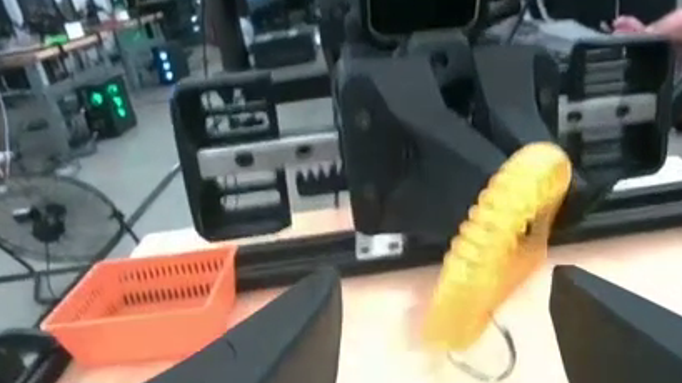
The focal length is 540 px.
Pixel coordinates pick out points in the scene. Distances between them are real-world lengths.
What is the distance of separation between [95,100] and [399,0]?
198.87 inches

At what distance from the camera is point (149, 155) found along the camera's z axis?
4.081 m

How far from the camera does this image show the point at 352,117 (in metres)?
0.173

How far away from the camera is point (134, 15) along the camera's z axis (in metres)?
4.957

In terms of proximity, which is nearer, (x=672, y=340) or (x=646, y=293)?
(x=672, y=340)

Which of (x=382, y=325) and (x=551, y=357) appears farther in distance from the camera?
(x=382, y=325)

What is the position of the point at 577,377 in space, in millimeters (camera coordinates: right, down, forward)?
(41, 32, 90)

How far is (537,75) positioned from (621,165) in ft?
0.216

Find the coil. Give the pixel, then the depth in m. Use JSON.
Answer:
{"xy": [496, 260], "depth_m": 0.105}

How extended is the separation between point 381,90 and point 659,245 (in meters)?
0.481

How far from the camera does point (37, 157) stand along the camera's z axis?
4.233 meters

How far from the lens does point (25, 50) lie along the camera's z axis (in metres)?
4.119

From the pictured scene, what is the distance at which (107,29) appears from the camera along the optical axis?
4858 mm

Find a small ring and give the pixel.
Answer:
(479, 360)

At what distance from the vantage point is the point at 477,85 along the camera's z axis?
17.2 centimetres

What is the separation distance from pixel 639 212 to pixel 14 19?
4.966m

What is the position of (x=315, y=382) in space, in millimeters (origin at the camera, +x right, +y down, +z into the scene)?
(-4, 30, 85)

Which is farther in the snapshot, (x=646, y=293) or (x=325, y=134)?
(x=646, y=293)

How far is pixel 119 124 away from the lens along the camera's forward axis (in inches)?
191.30
